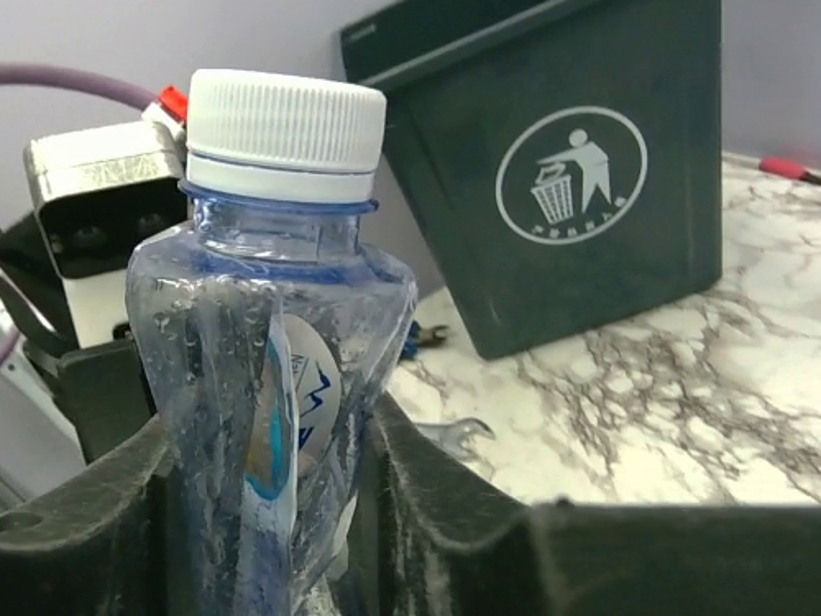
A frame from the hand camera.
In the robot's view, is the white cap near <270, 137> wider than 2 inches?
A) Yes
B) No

B) No

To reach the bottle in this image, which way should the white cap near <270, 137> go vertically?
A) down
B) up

A) down

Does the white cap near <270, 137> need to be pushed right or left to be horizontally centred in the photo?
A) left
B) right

B) right

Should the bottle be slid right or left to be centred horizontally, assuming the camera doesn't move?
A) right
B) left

A) right

